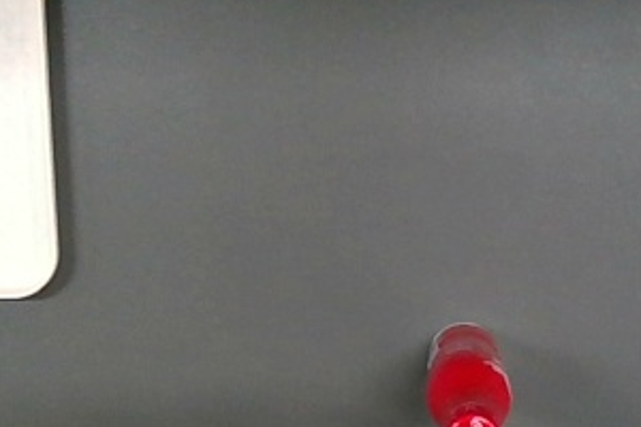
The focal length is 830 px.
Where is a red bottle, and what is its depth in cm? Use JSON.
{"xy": [471, 400], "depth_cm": 45.1}
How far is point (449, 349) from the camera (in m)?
0.55
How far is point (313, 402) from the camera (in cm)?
62.3
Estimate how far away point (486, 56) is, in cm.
59.4
